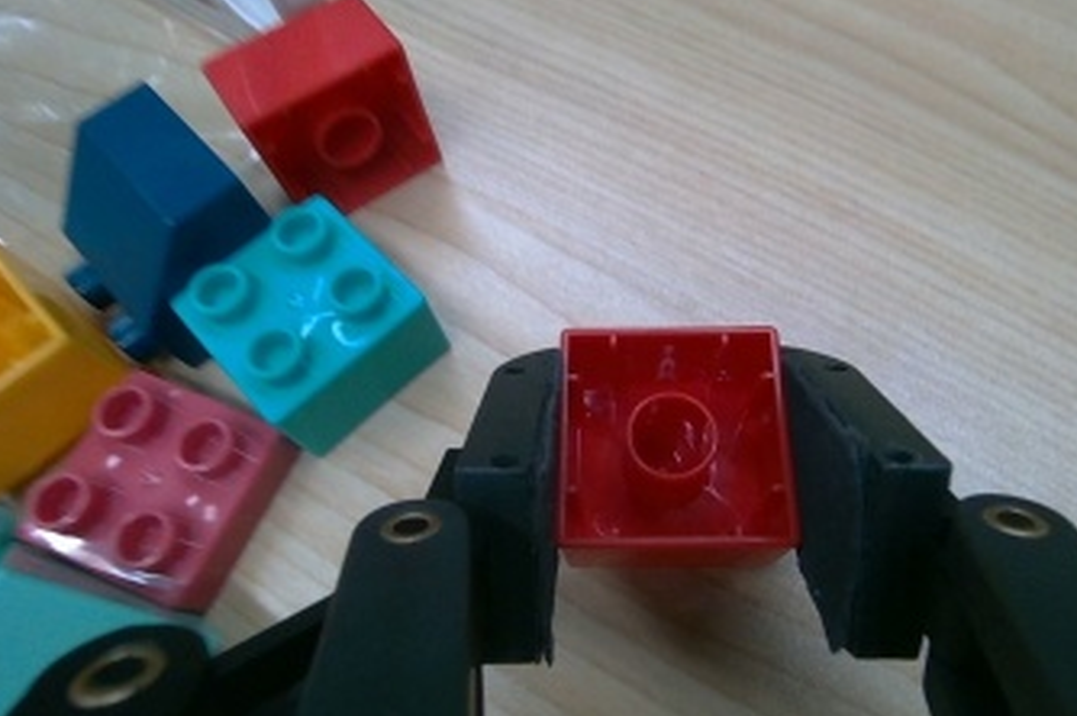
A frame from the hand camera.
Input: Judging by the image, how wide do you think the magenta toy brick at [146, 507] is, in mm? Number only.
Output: 32
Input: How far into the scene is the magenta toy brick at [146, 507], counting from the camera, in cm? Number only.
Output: 10.9
